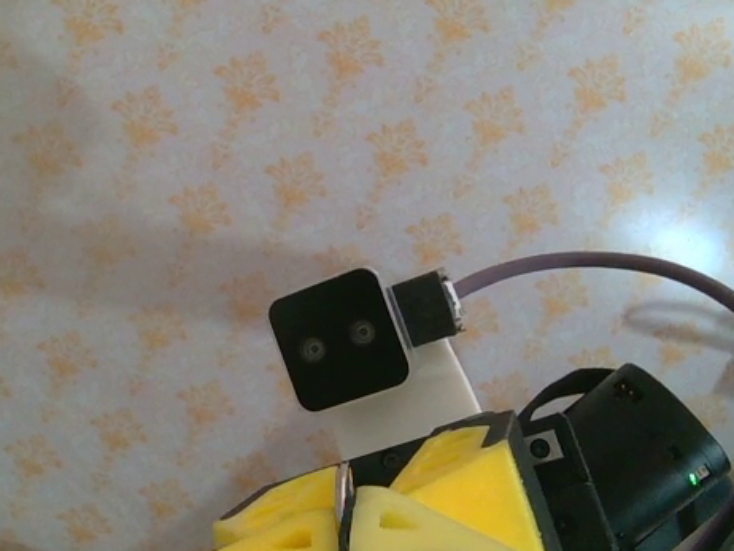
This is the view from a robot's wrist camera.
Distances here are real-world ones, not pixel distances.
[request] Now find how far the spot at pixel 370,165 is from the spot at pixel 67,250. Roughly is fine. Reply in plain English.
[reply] I get 12 in.
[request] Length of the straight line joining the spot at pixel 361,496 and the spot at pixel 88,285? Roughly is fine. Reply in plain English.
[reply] Roughly 22 in in a straight line.
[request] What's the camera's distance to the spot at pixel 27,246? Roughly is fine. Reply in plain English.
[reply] Maybe 22 in.
